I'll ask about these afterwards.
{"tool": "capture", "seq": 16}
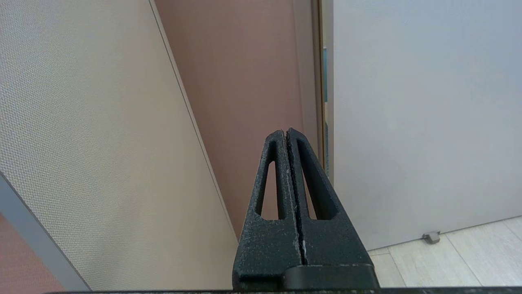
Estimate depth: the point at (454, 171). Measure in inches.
roughly 26.9 inches

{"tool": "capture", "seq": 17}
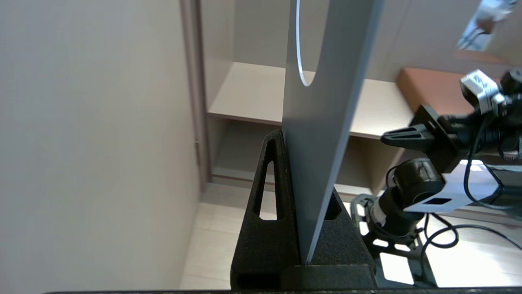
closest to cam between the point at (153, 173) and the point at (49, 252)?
the point at (49, 252)

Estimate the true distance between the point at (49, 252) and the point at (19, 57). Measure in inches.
roughly 8.7 inches

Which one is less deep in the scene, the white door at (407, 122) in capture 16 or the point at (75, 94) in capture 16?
the point at (75, 94) in capture 16

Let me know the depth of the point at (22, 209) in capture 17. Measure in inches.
roughly 10.9 inches

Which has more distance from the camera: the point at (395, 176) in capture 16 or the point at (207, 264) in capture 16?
the point at (395, 176) in capture 16

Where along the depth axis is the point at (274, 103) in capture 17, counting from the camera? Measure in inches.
roughly 42.2 inches

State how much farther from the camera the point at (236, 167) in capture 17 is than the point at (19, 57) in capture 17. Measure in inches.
roughly 38.3 inches

